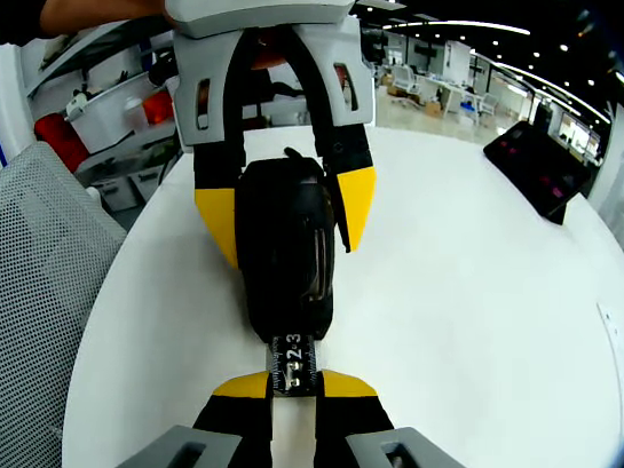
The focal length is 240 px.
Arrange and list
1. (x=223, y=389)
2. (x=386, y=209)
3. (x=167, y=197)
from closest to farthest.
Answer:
(x=223, y=389) < (x=386, y=209) < (x=167, y=197)

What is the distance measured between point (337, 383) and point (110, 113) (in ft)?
4.030

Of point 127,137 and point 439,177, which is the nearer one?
point 439,177

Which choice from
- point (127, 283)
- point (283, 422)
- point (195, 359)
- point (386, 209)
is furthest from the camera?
point (386, 209)

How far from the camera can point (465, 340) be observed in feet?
0.437

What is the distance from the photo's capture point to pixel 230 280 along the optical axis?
0.571 feet

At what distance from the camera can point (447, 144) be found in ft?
1.295

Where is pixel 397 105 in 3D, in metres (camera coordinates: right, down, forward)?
(1.387, -2.055, 3.319)

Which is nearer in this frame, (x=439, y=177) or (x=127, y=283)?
(x=127, y=283)

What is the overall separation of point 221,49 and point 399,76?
4.895 metres

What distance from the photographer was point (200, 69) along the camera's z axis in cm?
8.6

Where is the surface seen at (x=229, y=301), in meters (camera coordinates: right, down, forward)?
(-0.058, 0.048, 0.160)

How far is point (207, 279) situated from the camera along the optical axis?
0.174 metres

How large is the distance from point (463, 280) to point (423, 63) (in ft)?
19.363

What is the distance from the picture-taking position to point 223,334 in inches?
5.54

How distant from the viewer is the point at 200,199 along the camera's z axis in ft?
0.366

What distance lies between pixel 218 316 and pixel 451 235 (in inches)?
8.53

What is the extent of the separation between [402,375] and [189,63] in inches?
8.00

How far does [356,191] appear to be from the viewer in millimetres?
124

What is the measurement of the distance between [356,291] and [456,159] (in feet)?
1.063

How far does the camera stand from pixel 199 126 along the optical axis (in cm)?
10.0

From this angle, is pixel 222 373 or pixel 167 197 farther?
pixel 167 197

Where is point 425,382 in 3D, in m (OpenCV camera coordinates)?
(0.071, 0.088, 0.115)
